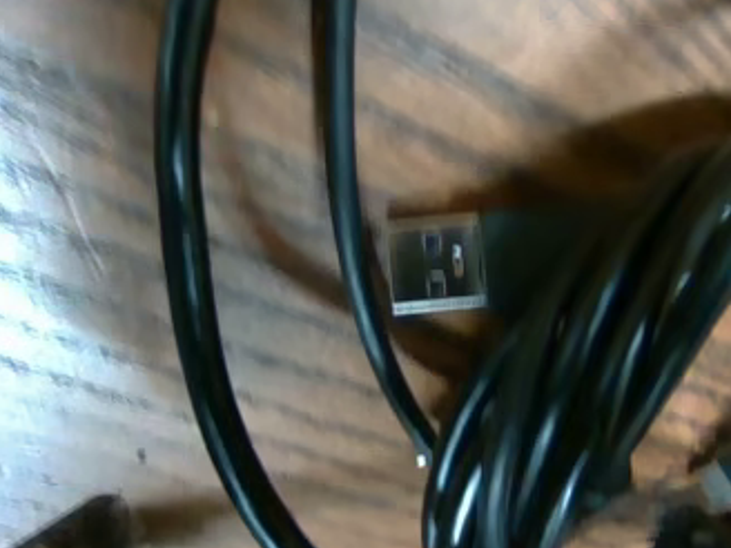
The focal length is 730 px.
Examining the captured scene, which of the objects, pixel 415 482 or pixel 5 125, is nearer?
pixel 5 125

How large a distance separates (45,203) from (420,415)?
0.202ft

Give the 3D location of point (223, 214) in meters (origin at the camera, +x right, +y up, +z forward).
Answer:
(-0.019, 0.008, 0.098)

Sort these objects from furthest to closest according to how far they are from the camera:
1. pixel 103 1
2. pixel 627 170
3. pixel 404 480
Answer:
pixel 404 480 → pixel 627 170 → pixel 103 1

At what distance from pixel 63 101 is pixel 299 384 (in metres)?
0.05

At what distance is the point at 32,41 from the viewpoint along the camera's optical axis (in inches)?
3.28

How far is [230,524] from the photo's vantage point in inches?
5.09

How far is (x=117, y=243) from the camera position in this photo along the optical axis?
98mm

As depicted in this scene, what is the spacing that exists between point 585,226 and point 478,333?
24 mm

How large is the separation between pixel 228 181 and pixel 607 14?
53mm

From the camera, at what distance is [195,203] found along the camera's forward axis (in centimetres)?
9.2

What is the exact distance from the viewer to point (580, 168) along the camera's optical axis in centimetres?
10.1

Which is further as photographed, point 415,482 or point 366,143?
point 415,482

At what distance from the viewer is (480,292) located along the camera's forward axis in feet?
0.34

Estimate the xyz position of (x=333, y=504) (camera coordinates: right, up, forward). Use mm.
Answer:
(-6, -41, 130)

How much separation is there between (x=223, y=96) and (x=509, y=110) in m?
0.04

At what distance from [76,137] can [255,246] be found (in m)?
0.03

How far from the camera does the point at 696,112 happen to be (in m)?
0.10

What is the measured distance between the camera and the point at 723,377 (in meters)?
0.13

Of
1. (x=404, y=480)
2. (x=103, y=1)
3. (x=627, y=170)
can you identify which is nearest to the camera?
(x=103, y=1)

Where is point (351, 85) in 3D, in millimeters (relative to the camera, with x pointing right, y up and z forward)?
(-2, 23, 89)

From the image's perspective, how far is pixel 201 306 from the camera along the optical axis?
0.10m

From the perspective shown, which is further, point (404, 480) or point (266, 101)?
point (404, 480)
